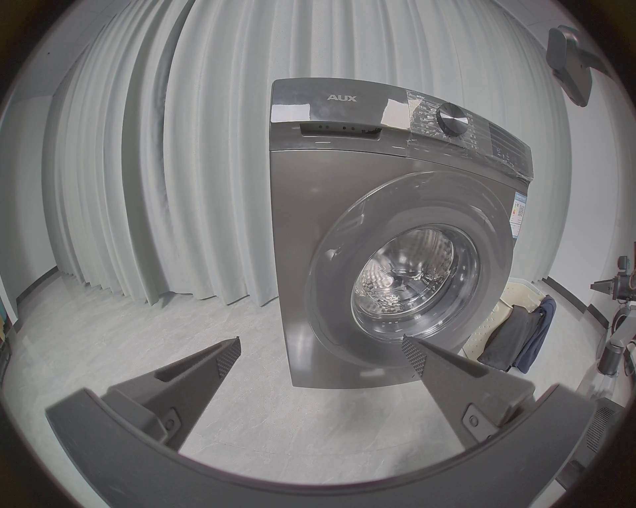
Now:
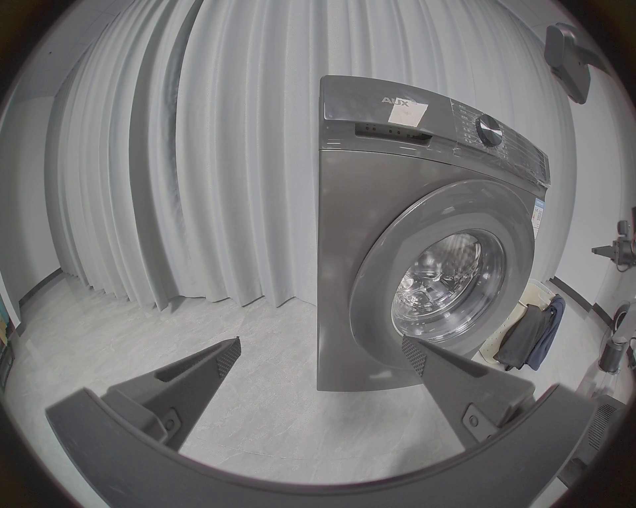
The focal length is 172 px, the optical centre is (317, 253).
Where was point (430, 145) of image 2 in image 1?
[380, 138]
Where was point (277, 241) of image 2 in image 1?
[260, 240]
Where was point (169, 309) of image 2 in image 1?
[159, 304]
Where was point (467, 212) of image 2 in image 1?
[427, 206]
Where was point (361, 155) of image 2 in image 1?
[309, 154]
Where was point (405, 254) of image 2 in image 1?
[361, 250]
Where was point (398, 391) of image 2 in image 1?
[375, 390]
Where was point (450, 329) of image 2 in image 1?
[419, 331]
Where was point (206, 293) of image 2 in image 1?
[194, 290]
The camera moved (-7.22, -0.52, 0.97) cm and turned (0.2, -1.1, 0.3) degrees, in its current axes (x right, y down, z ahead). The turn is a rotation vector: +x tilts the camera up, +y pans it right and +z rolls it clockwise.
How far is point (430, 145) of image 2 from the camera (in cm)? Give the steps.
Same point in image 1: (380, 138)
Lens distortion: too large to triangulate
Estimated depth ~ 20.6 cm
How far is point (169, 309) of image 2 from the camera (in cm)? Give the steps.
Same point in image 1: (159, 304)
Lens distortion: too large to triangulate
Estimated depth ~ 82.8 cm
